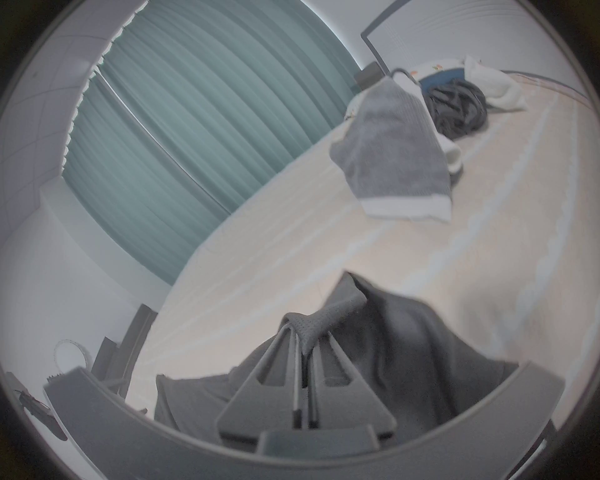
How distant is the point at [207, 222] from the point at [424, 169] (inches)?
69.6
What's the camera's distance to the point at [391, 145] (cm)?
15.4
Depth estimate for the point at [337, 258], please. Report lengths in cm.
19.3
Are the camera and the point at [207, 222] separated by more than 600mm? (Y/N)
Y
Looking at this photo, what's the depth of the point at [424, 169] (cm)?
13.5
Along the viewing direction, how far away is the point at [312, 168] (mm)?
543
